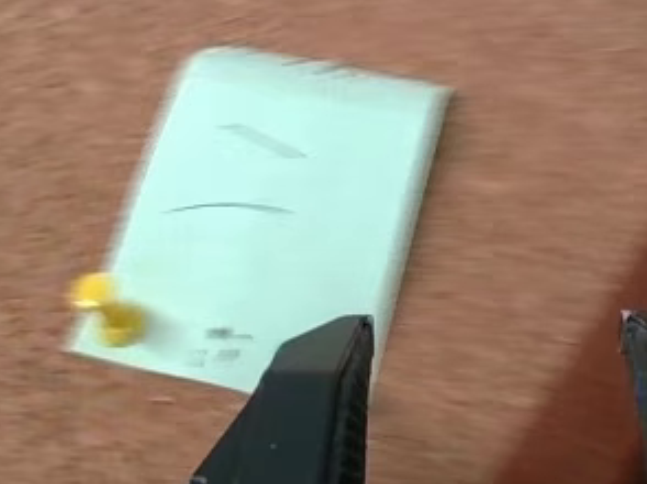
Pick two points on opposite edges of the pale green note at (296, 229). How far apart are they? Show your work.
Actual size ≈ 5.1 cm
Endpoints: (137, 188), (403, 258)
Size in pixels = √((403 - 137)² + (258 - 188)²) = 275 px
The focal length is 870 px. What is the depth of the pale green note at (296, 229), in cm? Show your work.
Depth = focal length × actual size / size in pixels = 870 × 5.1 / 275 = 16.1 cm
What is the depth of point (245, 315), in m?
0.146
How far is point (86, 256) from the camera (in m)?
0.152
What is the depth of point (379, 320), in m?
0.146
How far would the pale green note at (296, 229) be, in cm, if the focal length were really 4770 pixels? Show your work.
Depth = focal length × actual size / size in pixels = 4770 × 5.1 / 275 = 88.5 cm
